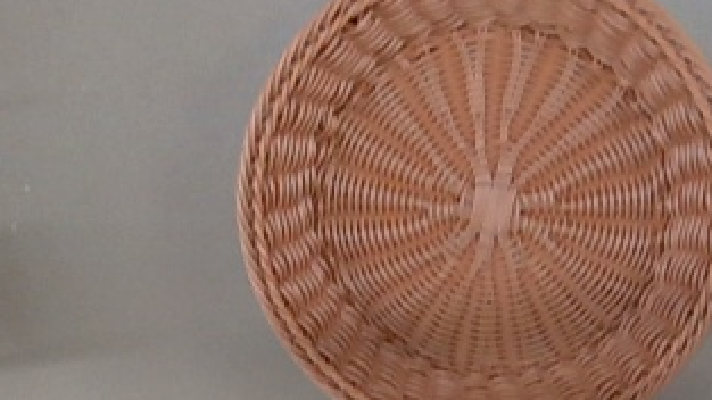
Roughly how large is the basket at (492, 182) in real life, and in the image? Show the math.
Real size: about 29.0 cm
Opposite edges: (313, 377), (671, 20)
Size in pixels = sqrt((671 - 313)^2 + (377 - 20)^2) = 506 px
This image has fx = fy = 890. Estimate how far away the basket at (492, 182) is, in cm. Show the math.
Distance = focal length * real size / size in pixels = 890 * 29.0 / 506 = 51.0 cm
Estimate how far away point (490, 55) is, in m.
0.54
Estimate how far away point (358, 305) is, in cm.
56.3
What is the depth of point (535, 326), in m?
0.56
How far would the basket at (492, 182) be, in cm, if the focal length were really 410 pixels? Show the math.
Distance = focal length * real size / size in pixels = 410 * 29.0 / 506 = 23.5 cm
